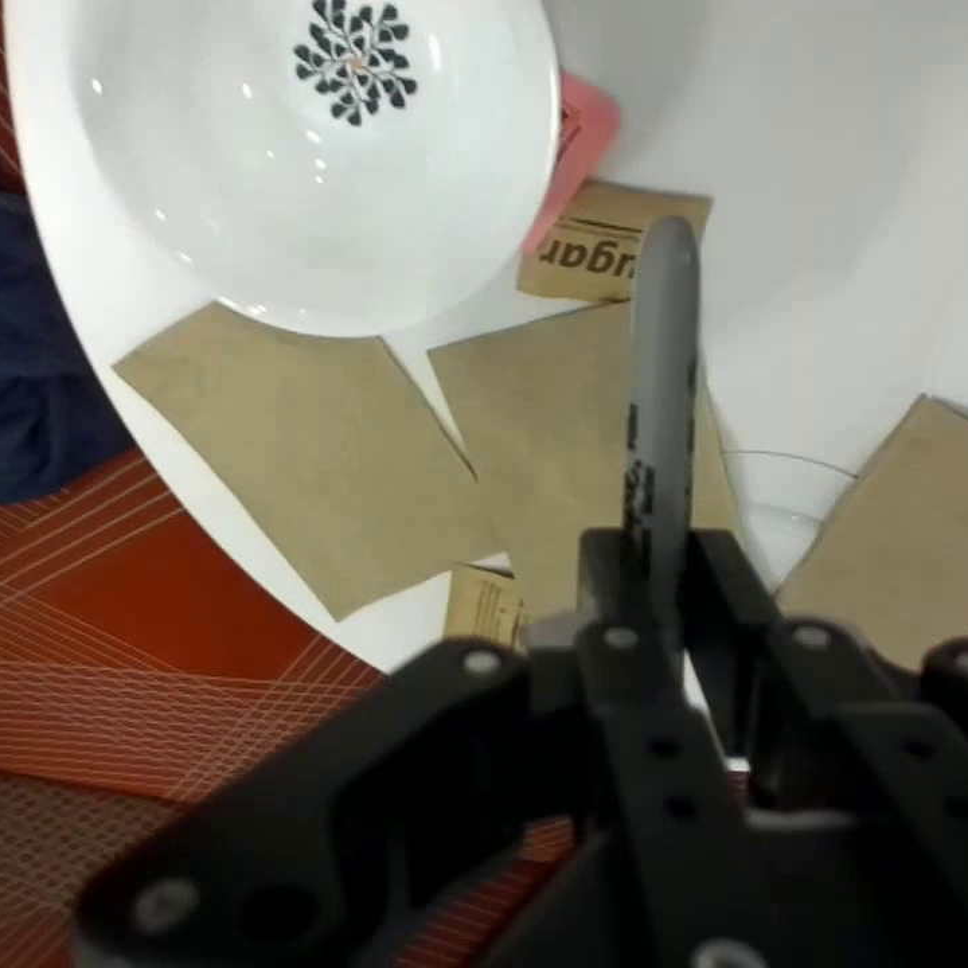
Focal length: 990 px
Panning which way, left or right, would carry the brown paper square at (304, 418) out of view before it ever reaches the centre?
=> right
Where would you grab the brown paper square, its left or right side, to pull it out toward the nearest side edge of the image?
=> left
